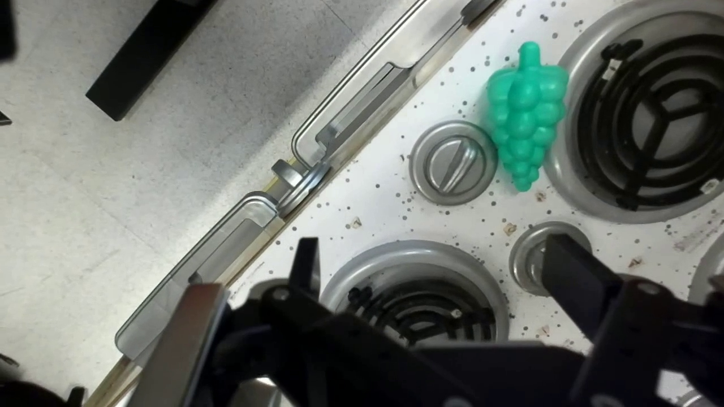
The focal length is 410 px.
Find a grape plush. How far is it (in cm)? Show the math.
Pixel: (523, 115)
Endpoints: (487, 100), (556, 128)
Apparent size = √((556 - 487)² + (128 - 100)²) = 74 px
True size ≈ 3.8 cm
Depth = focal length · true size / apparent size = 410 · 3.8 / 74 = 21.1 cm
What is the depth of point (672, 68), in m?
0.218
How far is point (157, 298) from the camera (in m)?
0.444
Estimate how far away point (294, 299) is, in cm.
10.9
